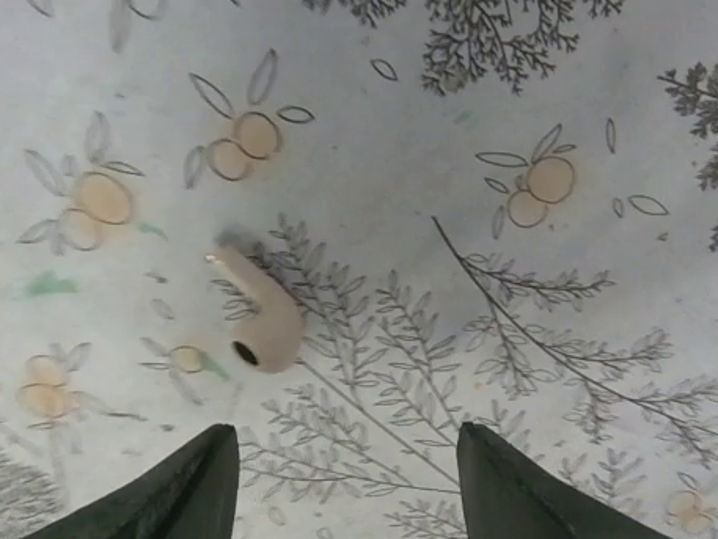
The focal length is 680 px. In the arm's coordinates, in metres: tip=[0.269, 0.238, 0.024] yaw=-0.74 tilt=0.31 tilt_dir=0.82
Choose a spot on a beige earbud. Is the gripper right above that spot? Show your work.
Beige earbud: pixel (267, 335)
Where the gripper would land: (347, 376)
Error right in the image ≈ -0.019 m
Error up in the image ≈ 0.011 m
Image right, in the arm's axes = (cos(yaw), sin(yaw)) = (cos(-0.74), sin(-0.74)) = (0.738, -0.674)
Image up, in the arm's axes = (-sin(yaw), cos(yaw)) = (0.674, 0.738)
Move = error right * image right + error up * image up = -0.019 * (0.738, -0.674) + 0.011 * (0.674, 0.738) = (-0.007, 0.021) m
New position = tip + move = (0.269, 0.238) + (-0.007, 0.021) = (0.262, 0.259) m
Distance to move = sqrt((-0.007)^2 + 0.021^2) = 0.022 m
Lined up (within 0.02 m)? 0.022 >= 0.02, so no
